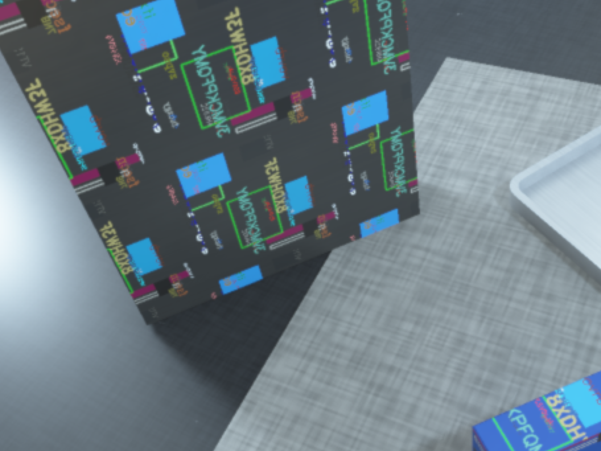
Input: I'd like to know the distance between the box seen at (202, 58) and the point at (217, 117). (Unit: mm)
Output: 39
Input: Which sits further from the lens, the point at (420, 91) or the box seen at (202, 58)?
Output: point at (420, 91)
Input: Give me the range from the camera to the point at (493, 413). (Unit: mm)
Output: 479
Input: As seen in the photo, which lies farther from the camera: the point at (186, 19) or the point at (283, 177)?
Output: point at (283, 177)
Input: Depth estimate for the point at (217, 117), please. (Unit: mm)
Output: 467
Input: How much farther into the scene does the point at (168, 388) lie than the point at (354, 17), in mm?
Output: 74
